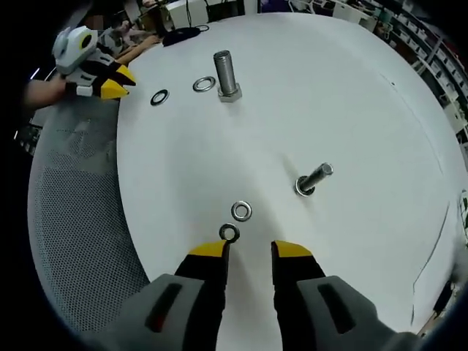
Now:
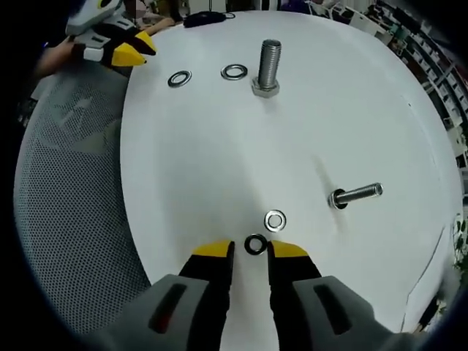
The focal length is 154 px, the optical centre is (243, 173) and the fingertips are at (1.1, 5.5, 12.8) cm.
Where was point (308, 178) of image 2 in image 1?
[271, 169]
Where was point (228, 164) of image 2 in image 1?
[200, 166]
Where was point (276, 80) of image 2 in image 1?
[238, 85]
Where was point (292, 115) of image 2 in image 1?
[255, 114]
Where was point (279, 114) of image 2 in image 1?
[243, 115]
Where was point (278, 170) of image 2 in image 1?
[242, 166]
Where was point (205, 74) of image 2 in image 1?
[180, 90]
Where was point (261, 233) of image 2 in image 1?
[232, 223]
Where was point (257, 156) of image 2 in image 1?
[223, 156]
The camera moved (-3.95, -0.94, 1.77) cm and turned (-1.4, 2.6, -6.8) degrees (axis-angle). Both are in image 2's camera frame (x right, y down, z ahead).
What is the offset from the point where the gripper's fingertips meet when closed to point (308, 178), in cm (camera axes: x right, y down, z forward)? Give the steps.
Match in image 1: (271, 169)
Lens distortion: small
With the camera's turn undone = (271, 169) rotated by (1.4, -2.6, 6.8) degrees = (264, 168)
Shift in x = 264 − 308 = -44 px
Pixels from centre = 264 − 243 = 21 px
Depth = (focal length × move right − pixels from centre × move ahead) ÷ shift = (154 × (-3.95) − 21 × 1.77) ÷ (-44) = (-608.3 − 37.17) ÷ (-44) = -645.47 ÷ (-44) = 14.7 cm
Right of the camera ≈ 6.6 cm
Down from the camera ≈ 0.4 cm
From the fingertips = (right, down, depth) − fingertips = (6.6, 0.4, 14.7) − (1.1, 5.5, 12.8) = (5.5, -5.1, 1.9) cm
Would closing now pinch that exact spot? no
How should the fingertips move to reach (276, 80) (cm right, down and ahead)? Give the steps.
Match in image 1: (238, 85)
Lens distortion: too large to triangulate
Depth by eye ≈ 15.7 cm
Right of the camera ≈ 4.0 cm
Down from the camera ≈ -11.1 cm
From the fingertips = (right, down, depth) − fingertips = (4.0, -11.1, 15.7) − (1.1, 5.5, 12.8) = (2.9, -16.6, 2.9) cm
Would closing now pinch that exact spot? no
